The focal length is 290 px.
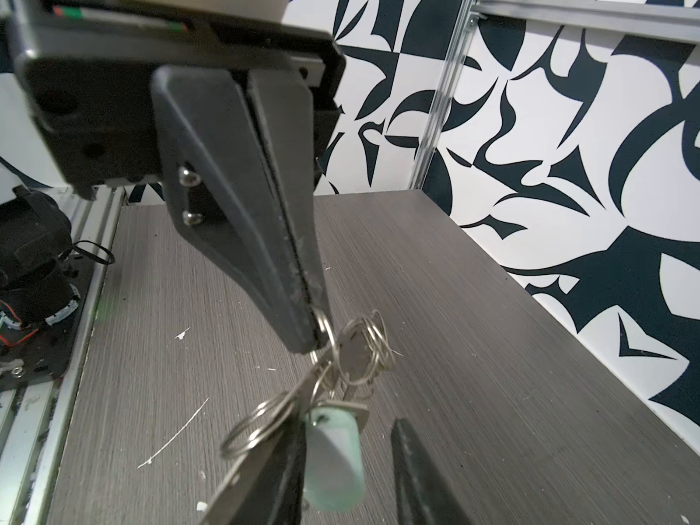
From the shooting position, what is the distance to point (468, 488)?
31.2 cm

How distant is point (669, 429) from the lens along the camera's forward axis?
411 mm

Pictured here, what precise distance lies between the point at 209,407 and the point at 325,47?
347 millimetres

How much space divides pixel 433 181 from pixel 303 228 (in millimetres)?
820

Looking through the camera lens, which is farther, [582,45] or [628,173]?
[582,45]

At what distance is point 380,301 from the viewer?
0.495 meters

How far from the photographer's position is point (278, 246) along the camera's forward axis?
8.6cm

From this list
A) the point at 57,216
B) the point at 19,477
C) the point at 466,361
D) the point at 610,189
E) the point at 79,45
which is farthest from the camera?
the point at 610,189

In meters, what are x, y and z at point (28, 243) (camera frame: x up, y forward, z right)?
(0.019, 0.295, -0.324)

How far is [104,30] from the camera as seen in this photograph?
0.075m

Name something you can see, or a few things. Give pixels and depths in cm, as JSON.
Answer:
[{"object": "key", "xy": [336, 454], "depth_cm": 8.6}]

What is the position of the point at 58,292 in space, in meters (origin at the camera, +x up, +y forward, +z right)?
(-0.033, 0.352, -0.351)

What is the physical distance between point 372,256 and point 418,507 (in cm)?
52.4

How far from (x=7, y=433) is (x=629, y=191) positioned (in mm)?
826

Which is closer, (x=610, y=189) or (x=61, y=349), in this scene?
(x=61, y=349)

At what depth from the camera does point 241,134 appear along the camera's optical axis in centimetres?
8.4

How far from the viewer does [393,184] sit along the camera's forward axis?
2.898ft

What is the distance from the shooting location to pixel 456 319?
19.45 inches
